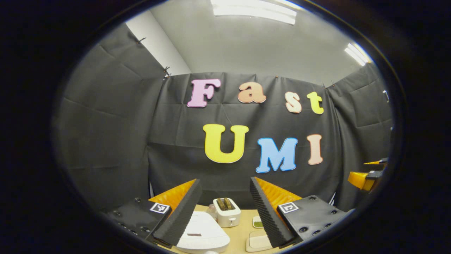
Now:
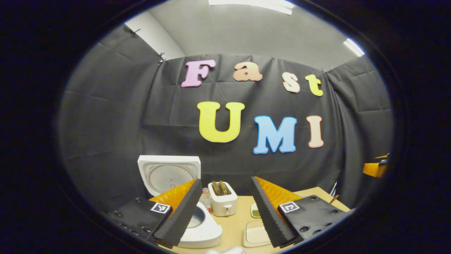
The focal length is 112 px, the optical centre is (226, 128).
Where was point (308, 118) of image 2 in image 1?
[308, 137]
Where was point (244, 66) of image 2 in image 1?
[249, 87]
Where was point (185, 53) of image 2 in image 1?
[191, 69]
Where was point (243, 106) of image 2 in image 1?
[247, 129]
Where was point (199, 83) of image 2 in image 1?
[205, 104]
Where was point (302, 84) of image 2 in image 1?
[303, 103]
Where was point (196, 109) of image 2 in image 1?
[202, 131]
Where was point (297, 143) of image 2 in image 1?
[298, 161]
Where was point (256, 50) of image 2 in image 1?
[260, 66]
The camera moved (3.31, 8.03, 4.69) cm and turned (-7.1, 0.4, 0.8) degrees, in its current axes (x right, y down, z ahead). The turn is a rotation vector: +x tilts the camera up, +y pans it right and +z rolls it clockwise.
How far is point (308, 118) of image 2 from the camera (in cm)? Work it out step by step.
Match in image 1: (308, 137)
Lens distortion: too large to triangulate
Depth by eye ~ 78.5 cm
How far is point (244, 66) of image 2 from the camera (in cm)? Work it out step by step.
Match in image 1: (249, 87)
Lens distortion: too large to triangulate
Depth by eye ~ 90.2 cm
